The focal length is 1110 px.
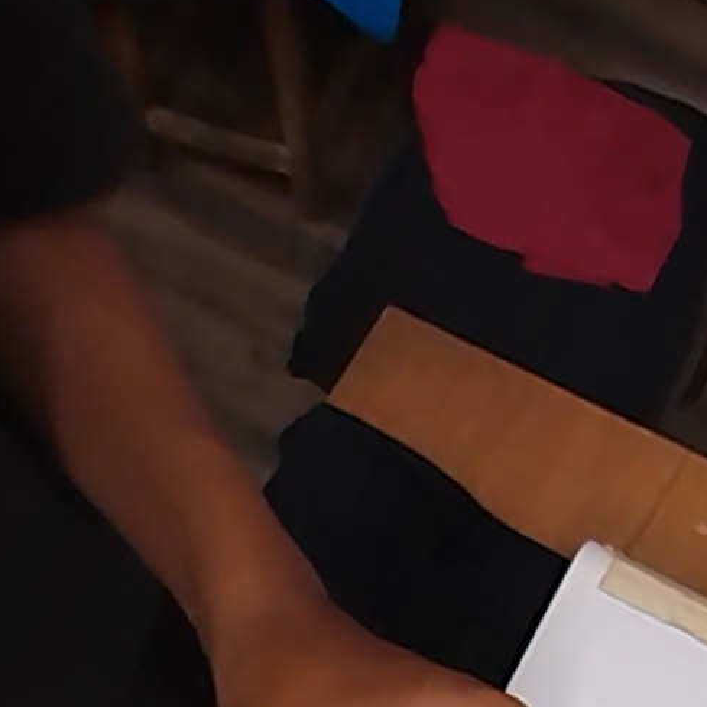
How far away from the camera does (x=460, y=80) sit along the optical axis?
45.11 inches

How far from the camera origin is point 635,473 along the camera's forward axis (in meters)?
0.77

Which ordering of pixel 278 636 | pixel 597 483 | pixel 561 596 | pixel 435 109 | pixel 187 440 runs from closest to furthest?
pixel 278 636, pixel 187 440, pixel 561 596, pixel 597 483, pixel 435 109

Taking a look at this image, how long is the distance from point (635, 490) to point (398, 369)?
19.4cm

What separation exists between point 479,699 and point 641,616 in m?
0.29

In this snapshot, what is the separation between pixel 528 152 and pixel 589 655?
66.5cm

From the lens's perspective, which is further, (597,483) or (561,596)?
(597,483)

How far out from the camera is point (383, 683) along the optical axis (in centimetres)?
31.0

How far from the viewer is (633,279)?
109.5 cm

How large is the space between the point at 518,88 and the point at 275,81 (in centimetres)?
54.9

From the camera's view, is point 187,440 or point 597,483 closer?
point 187,440

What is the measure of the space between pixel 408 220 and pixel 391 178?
73 millimetres

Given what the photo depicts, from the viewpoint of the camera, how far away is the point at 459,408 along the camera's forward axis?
811mm

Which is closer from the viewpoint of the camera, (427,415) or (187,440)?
(187,440)

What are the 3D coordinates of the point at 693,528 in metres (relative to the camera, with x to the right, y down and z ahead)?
(0.238, 0.122, 0.756)

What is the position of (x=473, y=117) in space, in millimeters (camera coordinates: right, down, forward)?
(123, -239, 1130)

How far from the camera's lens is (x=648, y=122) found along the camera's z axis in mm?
1136

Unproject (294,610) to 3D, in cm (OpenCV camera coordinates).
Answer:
(-1.8, 7.8, 33.5)

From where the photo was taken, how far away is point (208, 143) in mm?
1777

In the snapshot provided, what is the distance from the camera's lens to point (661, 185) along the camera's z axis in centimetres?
110.3

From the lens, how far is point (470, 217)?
113.5cm

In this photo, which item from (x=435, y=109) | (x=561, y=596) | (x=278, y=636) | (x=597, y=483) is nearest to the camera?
(x=278, y=636)

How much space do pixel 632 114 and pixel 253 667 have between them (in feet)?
3.11
